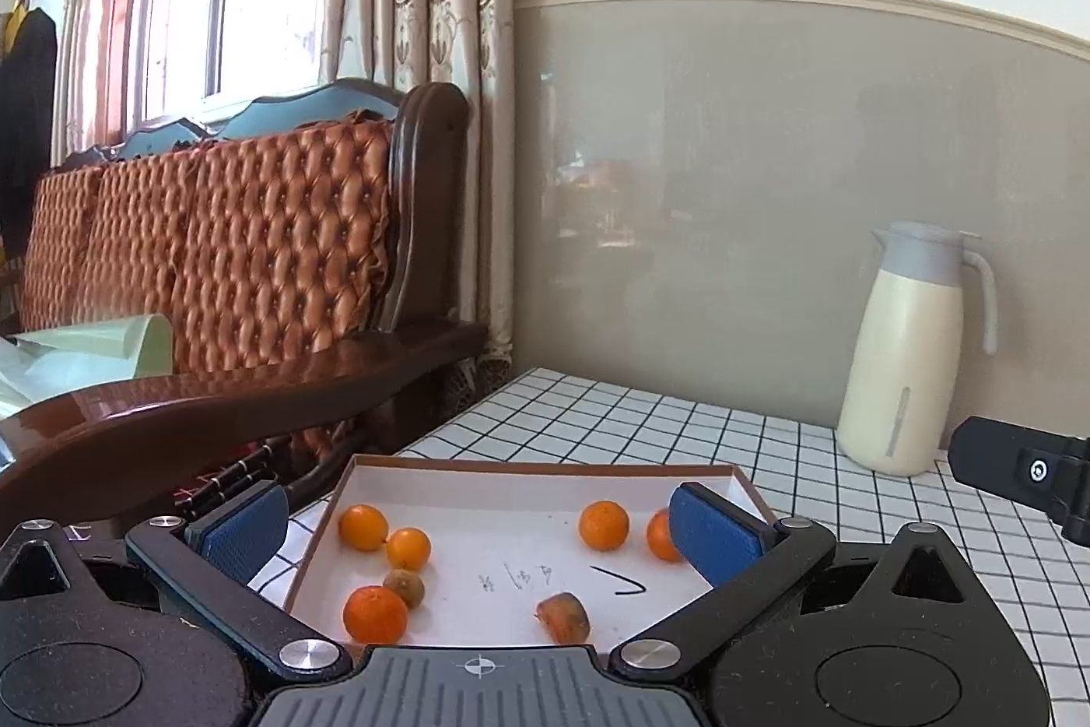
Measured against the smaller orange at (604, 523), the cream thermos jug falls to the right in the image.
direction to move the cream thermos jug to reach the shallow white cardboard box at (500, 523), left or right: left
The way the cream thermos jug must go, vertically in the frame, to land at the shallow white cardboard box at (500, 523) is down.
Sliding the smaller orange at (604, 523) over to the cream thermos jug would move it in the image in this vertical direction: up.
